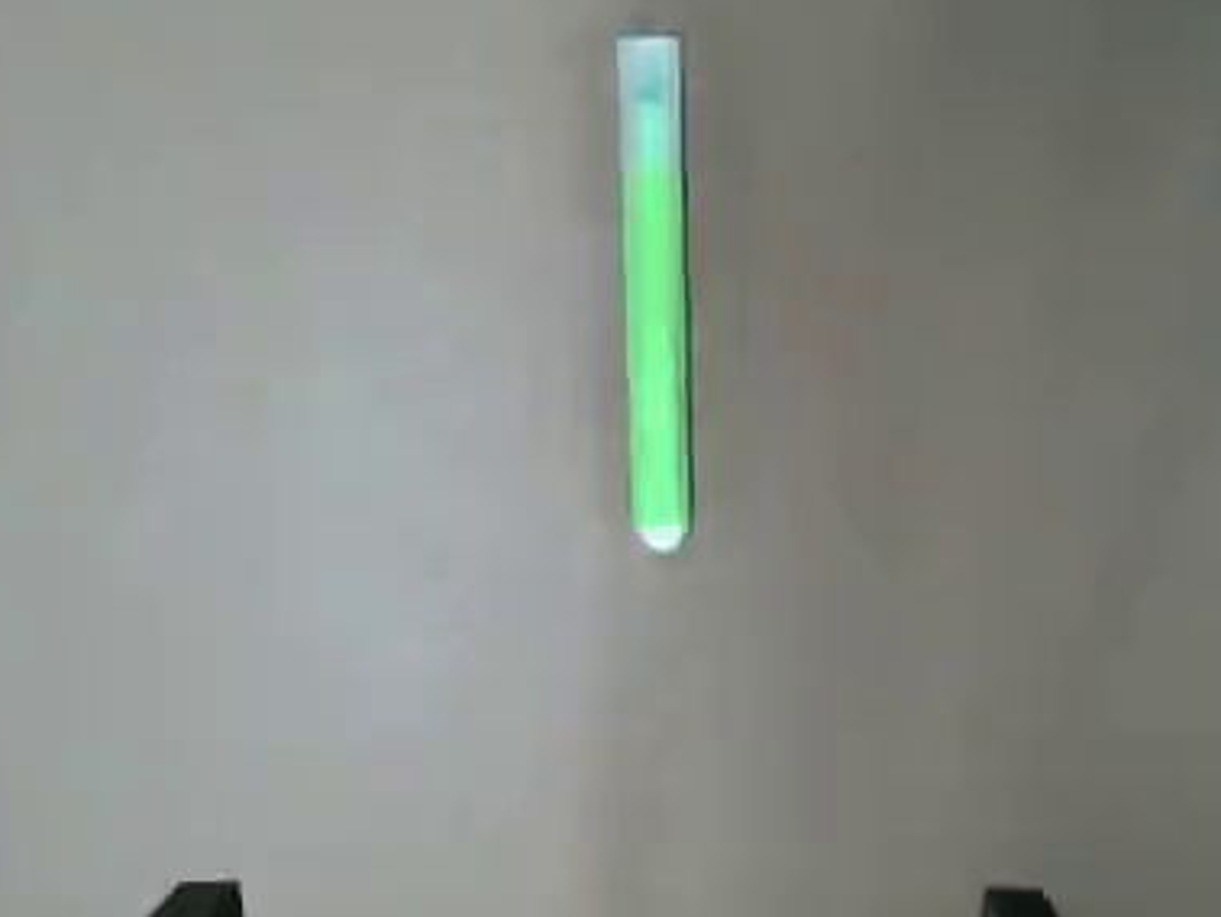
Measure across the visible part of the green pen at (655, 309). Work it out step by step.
Real span ≈ 13.5 cm
Edge pixels: (649, 36), (661, 549)
Span in the image = √((661 − 649)² + (549 − 36)²) = 513 px
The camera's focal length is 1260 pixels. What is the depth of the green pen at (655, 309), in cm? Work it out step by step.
Depth = focal length × real span ÷ span in the image = 1260 × 13.5 ÷ 513 = 33.2 cm
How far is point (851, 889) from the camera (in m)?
0.387
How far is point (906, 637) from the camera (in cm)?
36.3
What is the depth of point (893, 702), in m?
0.369
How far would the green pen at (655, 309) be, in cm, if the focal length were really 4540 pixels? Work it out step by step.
Depth = focal length × real span ÷ span in the image = 4540 × 13.5 ÷ 513 = 119.5 cm
